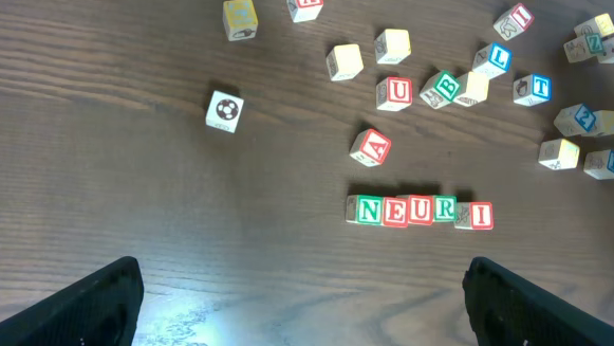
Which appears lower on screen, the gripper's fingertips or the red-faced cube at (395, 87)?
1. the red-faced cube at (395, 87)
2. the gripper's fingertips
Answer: 2
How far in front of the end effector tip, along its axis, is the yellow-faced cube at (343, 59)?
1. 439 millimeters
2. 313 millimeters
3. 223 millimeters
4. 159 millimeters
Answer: 2
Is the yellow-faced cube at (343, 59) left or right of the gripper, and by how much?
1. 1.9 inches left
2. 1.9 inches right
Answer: 2
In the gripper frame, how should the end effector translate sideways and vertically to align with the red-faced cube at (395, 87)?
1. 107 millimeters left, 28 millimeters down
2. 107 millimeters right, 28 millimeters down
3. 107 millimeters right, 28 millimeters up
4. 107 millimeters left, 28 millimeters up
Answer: 2
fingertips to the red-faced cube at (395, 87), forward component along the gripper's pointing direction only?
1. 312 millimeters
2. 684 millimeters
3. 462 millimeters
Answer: 1
